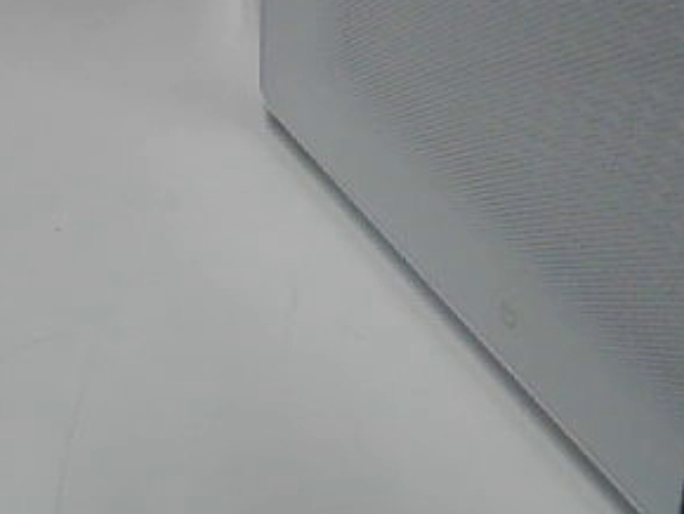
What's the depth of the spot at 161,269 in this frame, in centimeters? It's roughly 48.4 centimeters from the lens.
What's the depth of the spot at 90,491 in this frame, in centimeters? It's roughly 40.6 centimeters from the lens.
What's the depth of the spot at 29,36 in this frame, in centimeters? It's roughly 59.7 centimeters from the lens.
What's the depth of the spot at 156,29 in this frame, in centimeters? It's roughly 60.4 centimeters from the lens.
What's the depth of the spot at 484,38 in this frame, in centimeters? It's roughly 38.2 centimeters from the lens.
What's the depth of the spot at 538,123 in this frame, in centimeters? It's roughly 37.4 centimeters from the lens.
